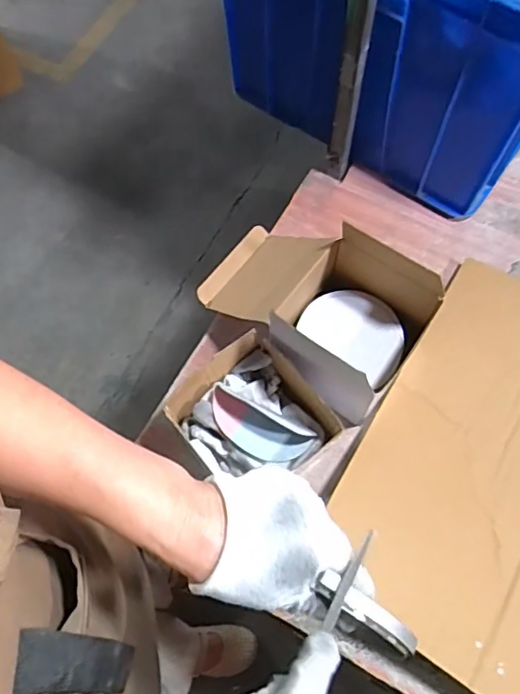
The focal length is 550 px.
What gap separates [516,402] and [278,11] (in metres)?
0.591

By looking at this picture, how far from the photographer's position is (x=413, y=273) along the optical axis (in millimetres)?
572

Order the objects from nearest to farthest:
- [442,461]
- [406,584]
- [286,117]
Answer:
[406,584], [442,461], [286,117]

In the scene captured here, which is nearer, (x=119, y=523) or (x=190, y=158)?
(x=119, y=523)

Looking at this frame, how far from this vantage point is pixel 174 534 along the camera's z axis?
0.305m

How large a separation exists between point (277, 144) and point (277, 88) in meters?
0.928

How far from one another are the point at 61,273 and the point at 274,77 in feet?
3.226

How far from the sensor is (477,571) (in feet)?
1.847

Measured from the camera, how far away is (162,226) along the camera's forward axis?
1.669 metres

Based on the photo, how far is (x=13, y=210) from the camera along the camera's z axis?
1.629 meters

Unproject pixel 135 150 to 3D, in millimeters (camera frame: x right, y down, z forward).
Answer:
(-394, -624, 1755)

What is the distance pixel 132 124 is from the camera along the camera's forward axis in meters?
1.791

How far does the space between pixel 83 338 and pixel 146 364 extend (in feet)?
0.608

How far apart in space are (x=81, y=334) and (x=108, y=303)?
0.116 meters

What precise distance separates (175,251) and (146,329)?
0.862 feet

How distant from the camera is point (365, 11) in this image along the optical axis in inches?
22.02

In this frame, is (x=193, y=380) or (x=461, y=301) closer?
(x=193, y=380)

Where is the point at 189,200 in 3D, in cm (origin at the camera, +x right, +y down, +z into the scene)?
(-21.9, -45.0, 170.3)

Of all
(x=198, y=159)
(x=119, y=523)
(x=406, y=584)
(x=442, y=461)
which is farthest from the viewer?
(x=198, y=159)

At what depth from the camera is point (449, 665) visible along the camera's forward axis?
1.692 ft

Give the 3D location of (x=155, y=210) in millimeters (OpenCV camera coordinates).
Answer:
(-321, -420, 1693)

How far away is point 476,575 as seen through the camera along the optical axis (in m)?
0.560

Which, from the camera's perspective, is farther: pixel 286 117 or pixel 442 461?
pixel 286 117
